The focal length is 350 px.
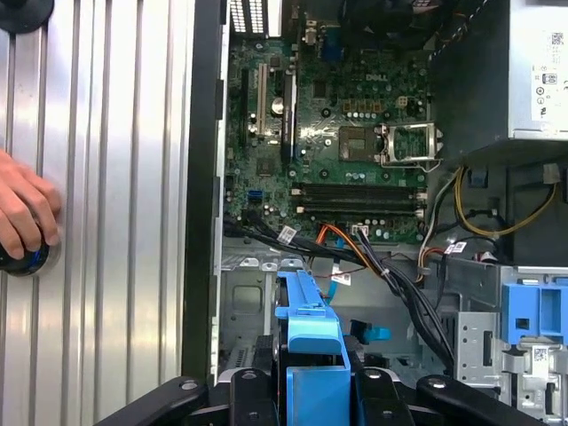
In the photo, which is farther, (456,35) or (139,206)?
(139,206)

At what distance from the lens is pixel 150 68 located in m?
0.44

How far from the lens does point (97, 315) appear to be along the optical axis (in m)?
0.43

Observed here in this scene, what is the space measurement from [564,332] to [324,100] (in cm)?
32.6

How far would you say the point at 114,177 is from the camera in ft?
1.44

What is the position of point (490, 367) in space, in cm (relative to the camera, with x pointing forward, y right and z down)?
(27.9, 16.7, 12.1)

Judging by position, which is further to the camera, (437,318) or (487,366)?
(437,318)

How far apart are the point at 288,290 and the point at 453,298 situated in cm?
23.7

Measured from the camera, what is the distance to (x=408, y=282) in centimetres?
36.2

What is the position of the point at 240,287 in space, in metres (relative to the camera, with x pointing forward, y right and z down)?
(0.432, -0.050, 0.087)

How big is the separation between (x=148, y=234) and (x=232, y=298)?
132mm

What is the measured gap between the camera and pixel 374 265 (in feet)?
1.22

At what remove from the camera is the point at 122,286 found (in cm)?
43.5

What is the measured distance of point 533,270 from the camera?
27.4 centimetres

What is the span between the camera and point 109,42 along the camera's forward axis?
0.45 metres

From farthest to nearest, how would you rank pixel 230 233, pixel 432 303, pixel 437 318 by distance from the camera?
pixel 230 233 > pixel 432 303 > pixel 437 318

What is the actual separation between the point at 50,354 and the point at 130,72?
1.203 feet

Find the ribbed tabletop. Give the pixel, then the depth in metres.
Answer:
[116, 177], 0.439 metres
